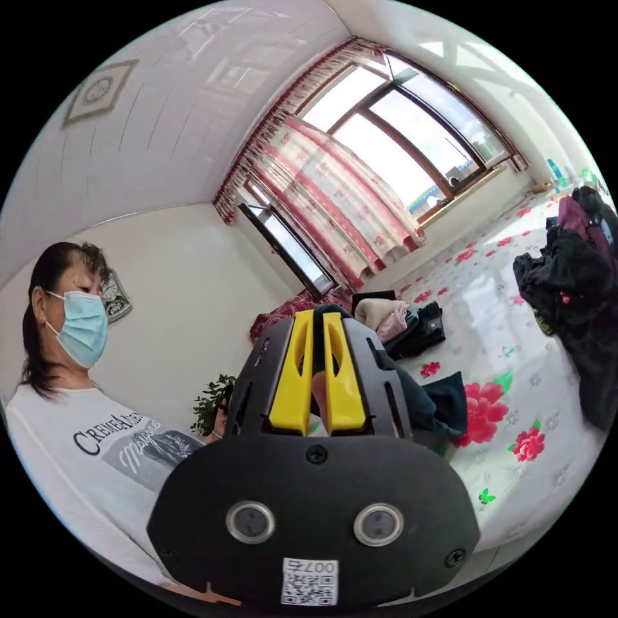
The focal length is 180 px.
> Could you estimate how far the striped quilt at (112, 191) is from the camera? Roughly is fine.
not in frame
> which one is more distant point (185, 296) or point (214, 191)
point (214, 191)
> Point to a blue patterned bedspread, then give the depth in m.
blue patterned bedspread not found
